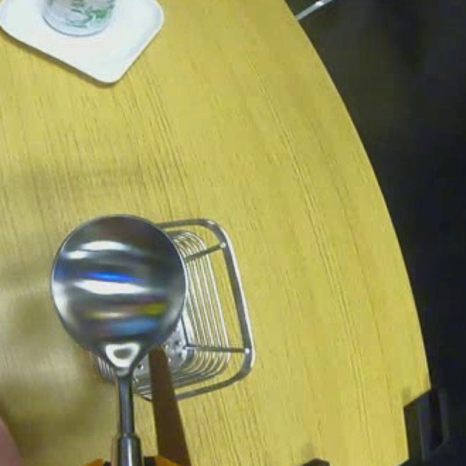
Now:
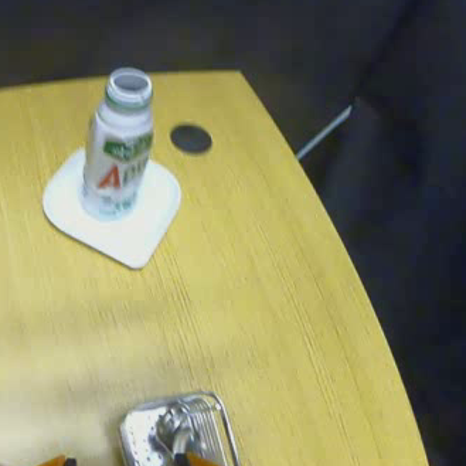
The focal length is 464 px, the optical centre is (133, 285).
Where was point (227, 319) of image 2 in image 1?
[215, 158]
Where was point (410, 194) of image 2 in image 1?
[400, 79]
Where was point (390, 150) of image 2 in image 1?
[383, 32]
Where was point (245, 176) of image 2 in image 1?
[236, 17]
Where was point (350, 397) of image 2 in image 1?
[352, 269]
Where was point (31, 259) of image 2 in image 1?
out of view
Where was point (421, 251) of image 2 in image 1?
[405, 139]
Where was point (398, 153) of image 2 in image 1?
[392, 36]
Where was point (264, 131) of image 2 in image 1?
out of view
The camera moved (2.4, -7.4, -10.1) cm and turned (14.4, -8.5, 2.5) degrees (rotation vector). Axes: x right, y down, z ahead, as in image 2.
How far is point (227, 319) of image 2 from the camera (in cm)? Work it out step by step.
Same point in image 1: (215, 158)
Lens distortion: too large to triangulate
Estimated depth: about 48.7 cm
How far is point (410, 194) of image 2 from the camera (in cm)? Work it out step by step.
Same point in image 1: (400, 79)
Lens distortion: too large to triangulate
Estimated depth: about 73.1 cm
